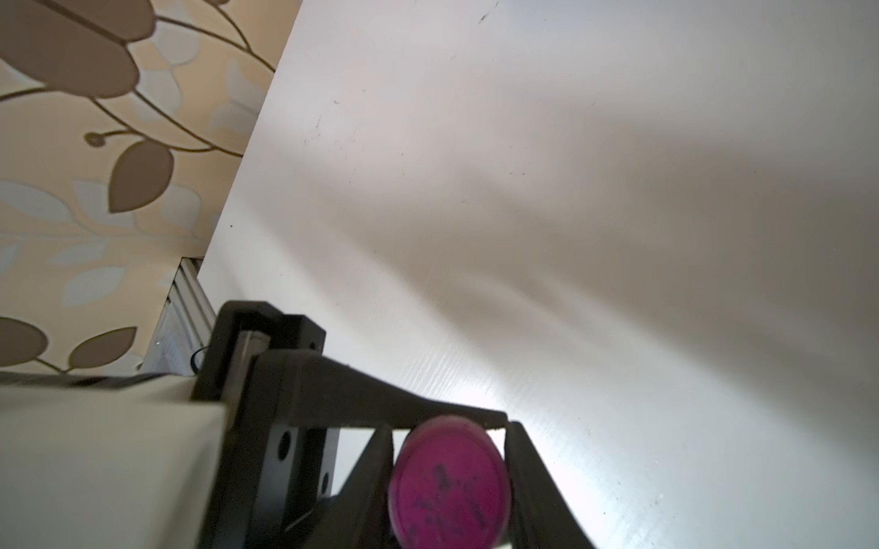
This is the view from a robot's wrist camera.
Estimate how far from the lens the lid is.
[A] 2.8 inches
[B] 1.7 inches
A
